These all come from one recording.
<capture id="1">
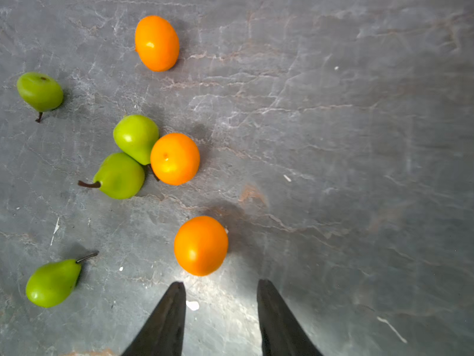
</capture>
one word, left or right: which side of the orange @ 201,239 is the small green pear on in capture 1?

Left

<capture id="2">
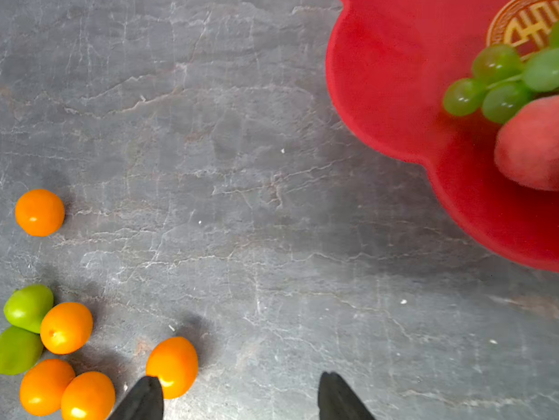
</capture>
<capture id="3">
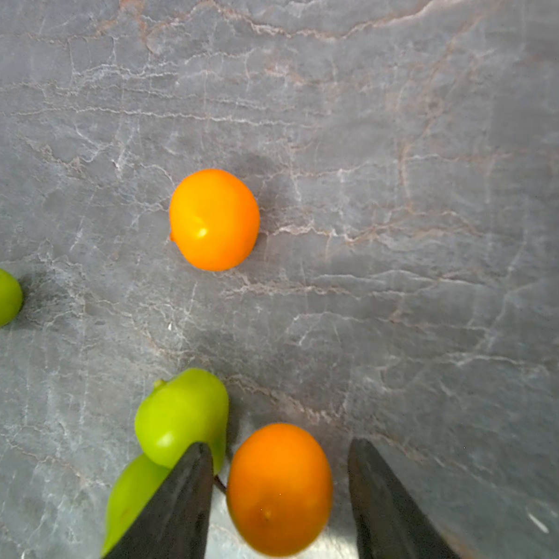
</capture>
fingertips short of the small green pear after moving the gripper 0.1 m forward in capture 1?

Nope

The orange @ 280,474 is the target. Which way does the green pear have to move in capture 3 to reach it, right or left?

Right

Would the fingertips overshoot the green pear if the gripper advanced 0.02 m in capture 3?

Yep

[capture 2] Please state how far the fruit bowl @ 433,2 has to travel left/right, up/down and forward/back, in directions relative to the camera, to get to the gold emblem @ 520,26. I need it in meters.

Right: 0.043 m; down: 0.022 m; back: 0.012 m

